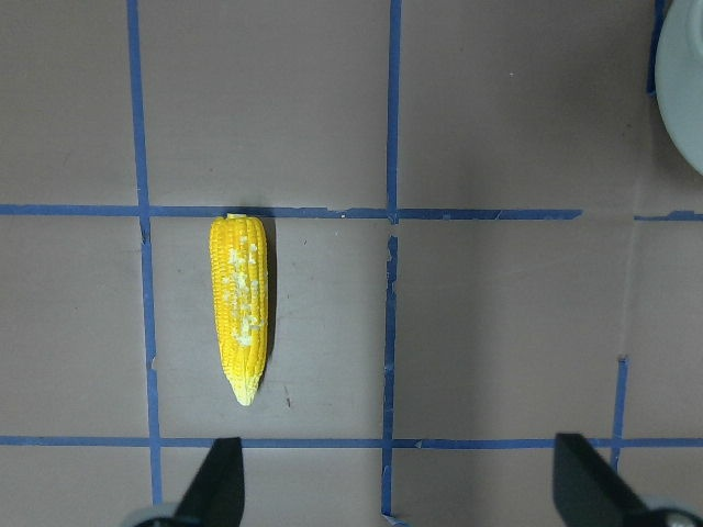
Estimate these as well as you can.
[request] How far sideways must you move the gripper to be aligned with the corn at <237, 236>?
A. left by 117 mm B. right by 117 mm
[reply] A. left by 117 mm
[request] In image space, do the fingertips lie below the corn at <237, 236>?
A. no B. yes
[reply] B. yes
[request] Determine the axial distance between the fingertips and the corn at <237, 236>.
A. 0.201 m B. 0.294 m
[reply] B. 0.294 m
